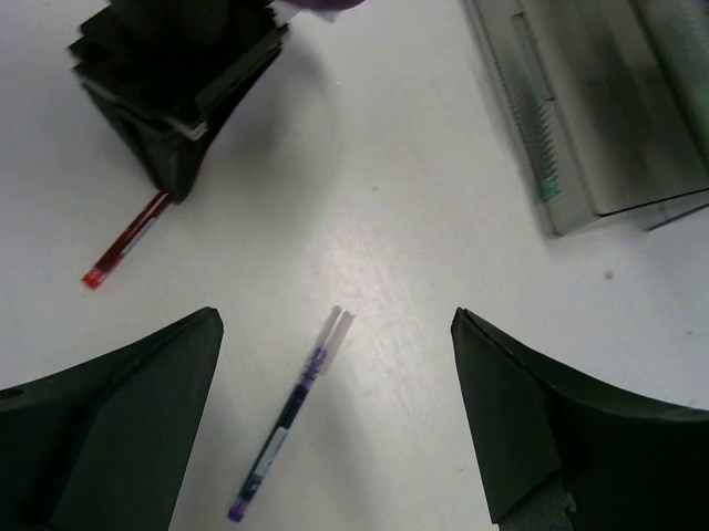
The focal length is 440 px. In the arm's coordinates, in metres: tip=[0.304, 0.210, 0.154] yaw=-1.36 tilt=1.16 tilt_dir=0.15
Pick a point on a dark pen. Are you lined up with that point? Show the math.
Dark pen: pixel (290, 415)
Spot straight below the gripper: (317, 353)
Error right in the image: about -0.015 m
Error up in the image: about -0.039 m
Image right, in the arm's axes = (cos(yaw), sin(yaw)) = (cos(-1.36), sin(-1.36)) = (0.209, -0.978)
Image up, in the arm's axes = (-sin(yaw), cos(yaw)) = (0.978, 0.209)
Move = error right * image right + error up * image up = -0.015 * (0.209, -0.978) + (-0.039) * (0.978, 0.209) = (-0.041, 0.007) m
New position = tip + move = (0.304, 0.210) + (-0.041, 0.007) = (0.263, 0.217) m
Distance to move = sqrt((-0.041)^2 + 0.007^2) = 0.042 m
Lined up (within 0.02 m)? 0.042 >= 0.02, so no
